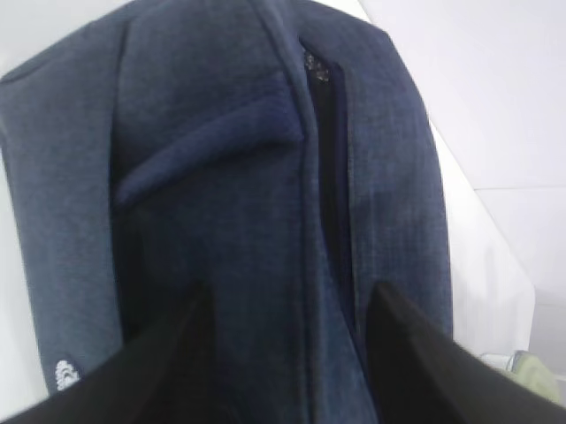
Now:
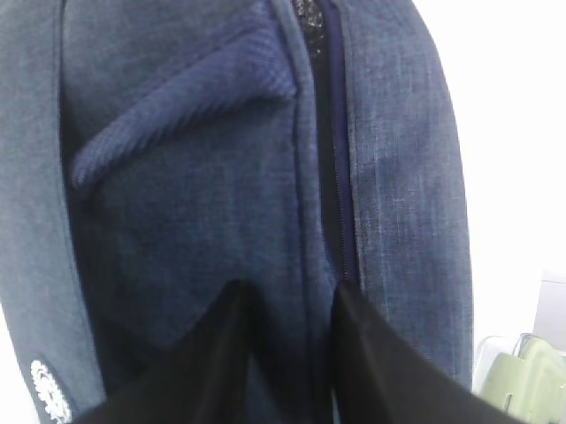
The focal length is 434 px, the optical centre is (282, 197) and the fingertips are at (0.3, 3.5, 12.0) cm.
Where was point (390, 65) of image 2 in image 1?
[384, 116]
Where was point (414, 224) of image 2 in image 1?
[402, 250]
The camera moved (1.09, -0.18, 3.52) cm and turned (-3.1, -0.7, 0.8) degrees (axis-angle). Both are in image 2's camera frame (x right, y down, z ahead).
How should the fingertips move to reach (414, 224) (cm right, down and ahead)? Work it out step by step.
Match in image 1: (402, 250)
Lens distortion: small
Without the rotation = (402, 250) rotated by (3.1, 0.7, -0.8) degrees = (408, 225)
Disparity in x = 408 - 414 = -6 px, too small to triangulate
Estimated depth ~ 11.6 cm
Right of the camera = (x - centre x) * depth / focal length = (414 - 282) * 11.6 / 434 = 3.5 cm
Down from the camera = (y - centre y) * depth / focal length = (224 - 197) * 11.6 / 434 = 0.7 cm
Offset = (right, down, depth) - fingertips = (3.5, 0.7, 11.6) - (0.3, 3.5, 12.0) = (3.2, -2.8, -0.4) cm
Would closing now pinch that exact spot? no
